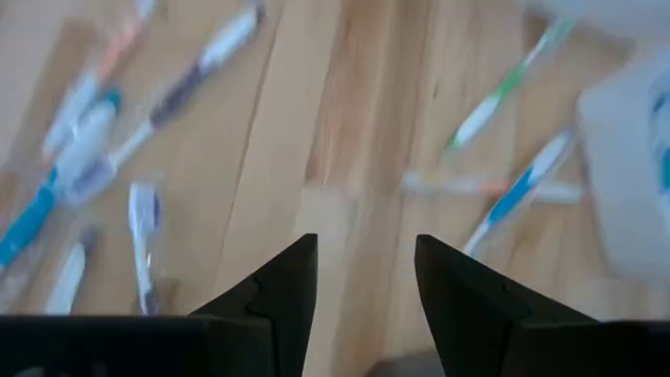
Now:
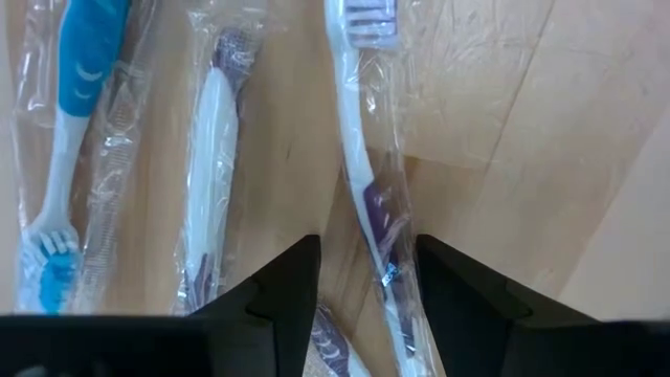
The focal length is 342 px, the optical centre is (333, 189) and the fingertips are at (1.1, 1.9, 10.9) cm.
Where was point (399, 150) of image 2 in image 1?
[161, 277]
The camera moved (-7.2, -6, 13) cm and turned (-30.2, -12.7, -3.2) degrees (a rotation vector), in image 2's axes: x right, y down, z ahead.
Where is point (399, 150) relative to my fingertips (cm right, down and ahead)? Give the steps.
Match in image 1: (161, 277)
Lens distortion: small
Without the rotation = (161, 277) rotated by (30.2, 12.7, 3.2) degrees = (248, 85)
Parallax in x = 248 − 399 = -151 px
Pixels from centre = 248 − 333 = -85 px
Depth = (focal length × move right − pixels from centre × move ahead) ÷ parallax = (342 × (-7.2) − (-85) × 13) ÷ (-151) = (-2462.4 − (-1105)) ÷ (-151) = -1357.4 ÷ (-151) = 9.0 cm
Right of the camera = (x − centre x) × depth ÷ focal length = (399 − 333) × 9.0 ÷ 342 = 1.7 cm
Down from the camera = (y − centre y) × depth ÷ focal length = (150 − 189) × 9.0 ÷ 342 = -1.0 cm
From the fingertips = (right, down, depth) − fingertips = (1.7, -1.0, 9.0) − (1.1, 1.9, 10.9) = (0.6, -2.9, -1.9) cm
Would closing now pinch that exact spot? no
